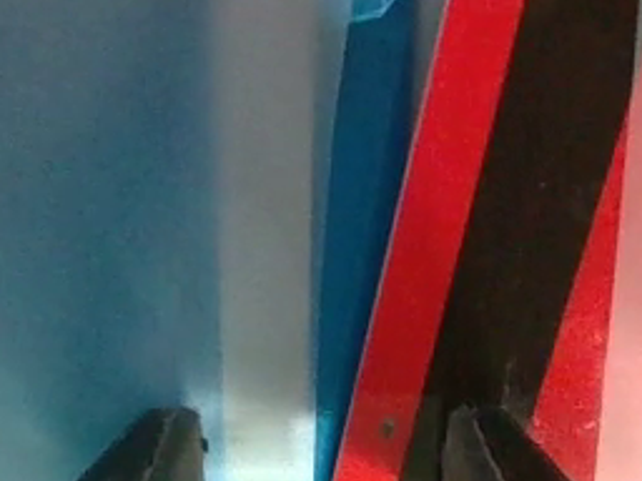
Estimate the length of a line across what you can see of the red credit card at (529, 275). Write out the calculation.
Physical size ≈ 2.1 cm
Edges: (391, 243), (609, 294)
Size in the image = √((609 − 391)² + (294 − 243)²) = 224 px
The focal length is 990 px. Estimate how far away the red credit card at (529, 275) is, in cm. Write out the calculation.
Distance = focal length × physical size ÷ size in the image = 990 × 2.1 ÷ 224 = 9.3 cm
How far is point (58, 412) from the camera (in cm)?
9.4
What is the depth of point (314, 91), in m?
0.087
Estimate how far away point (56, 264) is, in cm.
8.9
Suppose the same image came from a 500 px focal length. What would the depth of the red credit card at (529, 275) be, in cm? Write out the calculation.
Distance = focal length × physical size ÷ size in the image = 500 × 2.1 ÷ 224 = 4.7 cm
